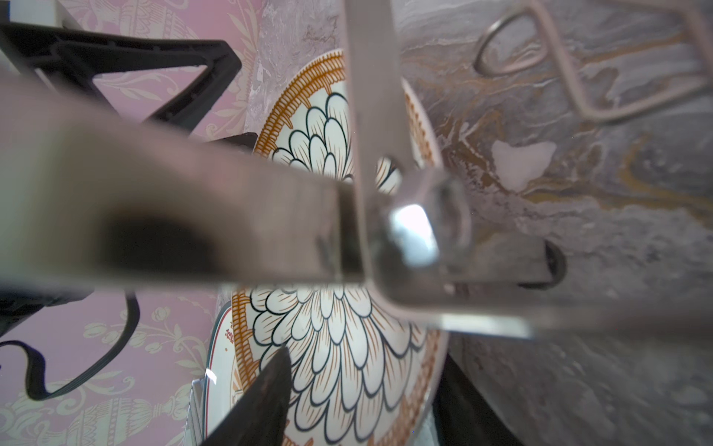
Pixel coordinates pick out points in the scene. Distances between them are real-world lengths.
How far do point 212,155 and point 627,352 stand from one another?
0.357 feet

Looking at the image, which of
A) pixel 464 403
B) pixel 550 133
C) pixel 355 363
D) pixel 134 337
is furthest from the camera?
pixel 134 337

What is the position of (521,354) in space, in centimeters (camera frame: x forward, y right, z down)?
(8.7, 5.7, 4.4)

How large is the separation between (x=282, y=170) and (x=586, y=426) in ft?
0.353

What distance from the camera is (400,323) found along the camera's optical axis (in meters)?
0.117

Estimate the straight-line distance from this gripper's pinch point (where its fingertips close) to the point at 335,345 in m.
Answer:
0.065

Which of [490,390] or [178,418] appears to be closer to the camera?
[490,390]

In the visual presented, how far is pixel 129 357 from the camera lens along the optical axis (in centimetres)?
39.5

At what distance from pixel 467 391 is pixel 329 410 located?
0.309 feet

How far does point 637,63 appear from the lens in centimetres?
7.3

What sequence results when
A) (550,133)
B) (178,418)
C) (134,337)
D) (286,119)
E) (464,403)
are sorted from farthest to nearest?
1. (178,418)
2. (134,337)
3. (286,119)
4. (550,133)
5. (464,403)

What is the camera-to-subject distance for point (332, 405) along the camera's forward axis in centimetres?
13.6

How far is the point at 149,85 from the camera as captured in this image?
0.360 m

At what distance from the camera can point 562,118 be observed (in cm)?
8.6

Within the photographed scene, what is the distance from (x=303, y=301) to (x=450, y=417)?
140mm

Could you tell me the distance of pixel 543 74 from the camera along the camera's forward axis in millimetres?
91

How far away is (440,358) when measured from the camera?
0.069m

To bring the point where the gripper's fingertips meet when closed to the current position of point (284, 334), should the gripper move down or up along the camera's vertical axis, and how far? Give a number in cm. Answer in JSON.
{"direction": "down", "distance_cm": 3.2}

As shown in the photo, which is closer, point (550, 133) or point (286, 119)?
point (550, 133)

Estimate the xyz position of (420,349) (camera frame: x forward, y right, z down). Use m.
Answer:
(0.091, 0.022, 0.045)

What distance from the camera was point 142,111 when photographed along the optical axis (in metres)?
0.359

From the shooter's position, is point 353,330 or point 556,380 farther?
point 353,330

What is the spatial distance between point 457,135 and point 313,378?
15.5 centimetres

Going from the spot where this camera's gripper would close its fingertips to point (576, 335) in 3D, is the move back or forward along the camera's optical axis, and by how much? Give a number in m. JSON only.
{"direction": "back", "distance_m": 0.017}

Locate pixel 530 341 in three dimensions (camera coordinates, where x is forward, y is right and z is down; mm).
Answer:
(86, 59, 40)

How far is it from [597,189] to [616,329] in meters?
0.038

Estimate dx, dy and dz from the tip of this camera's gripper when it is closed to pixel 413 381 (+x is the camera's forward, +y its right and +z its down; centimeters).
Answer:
(-1.0, 2.0, 0.1)
